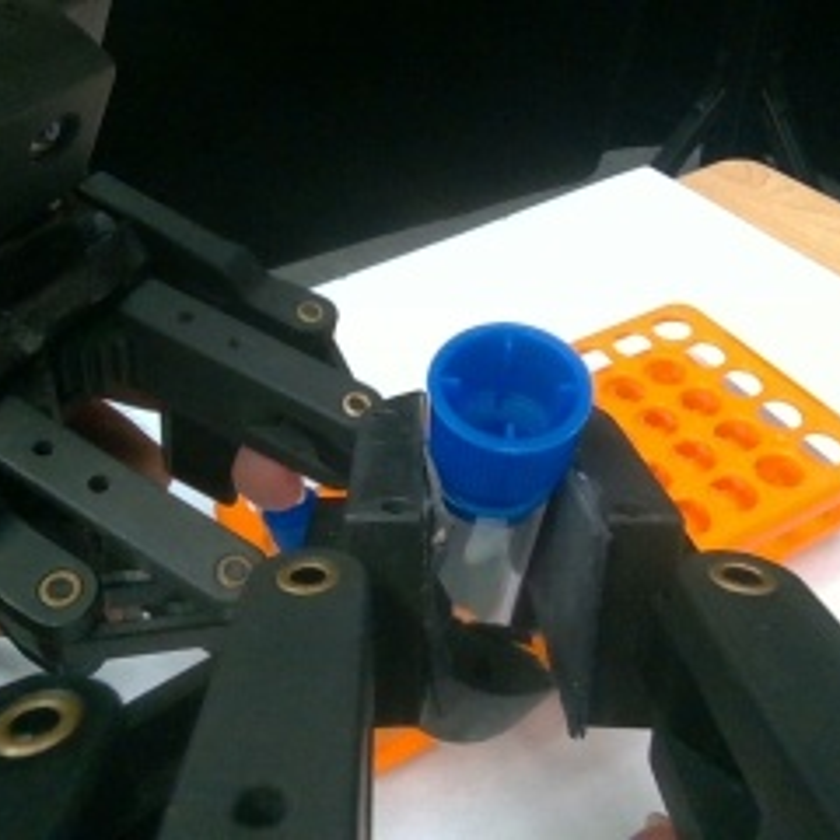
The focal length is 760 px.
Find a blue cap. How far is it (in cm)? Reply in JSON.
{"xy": [505, 376], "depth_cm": 8.6}
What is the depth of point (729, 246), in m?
0.48
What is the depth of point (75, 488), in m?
0.12
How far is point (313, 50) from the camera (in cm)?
99.1
